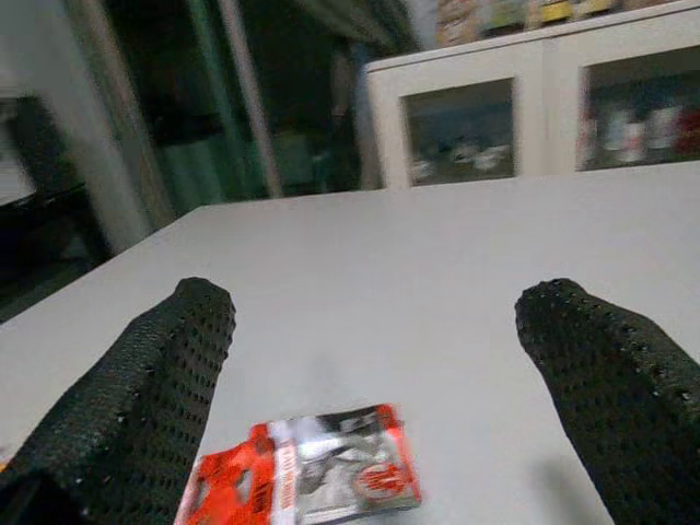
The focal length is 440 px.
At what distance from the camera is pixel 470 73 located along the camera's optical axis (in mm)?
875

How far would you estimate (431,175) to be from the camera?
3.258ft

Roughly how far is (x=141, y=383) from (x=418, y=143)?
0.967 meters

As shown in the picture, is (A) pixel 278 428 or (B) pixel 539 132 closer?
(A) pixel 278 428

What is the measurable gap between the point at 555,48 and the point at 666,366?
3.056 feet

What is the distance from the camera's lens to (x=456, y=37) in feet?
3.474

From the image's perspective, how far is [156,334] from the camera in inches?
2.85

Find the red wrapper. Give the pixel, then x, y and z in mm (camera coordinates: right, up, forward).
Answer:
(305, 470), at (-20, -103, 213)

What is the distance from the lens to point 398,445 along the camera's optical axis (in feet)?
0.727

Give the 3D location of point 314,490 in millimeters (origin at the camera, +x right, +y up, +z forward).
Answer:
(-15, -108, 205)

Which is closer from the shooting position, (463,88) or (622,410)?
(622,410)

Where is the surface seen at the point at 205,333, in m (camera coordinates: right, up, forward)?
(-0.027, -0.014, 0.085)

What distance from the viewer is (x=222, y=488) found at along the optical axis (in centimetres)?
21.7

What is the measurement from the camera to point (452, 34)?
3.466 ft

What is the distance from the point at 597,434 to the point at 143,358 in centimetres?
7.6

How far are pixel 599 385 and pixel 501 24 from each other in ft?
3.844

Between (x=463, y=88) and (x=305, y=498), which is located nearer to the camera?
(x=305, y=498)

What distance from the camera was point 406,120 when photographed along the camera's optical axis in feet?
3.108
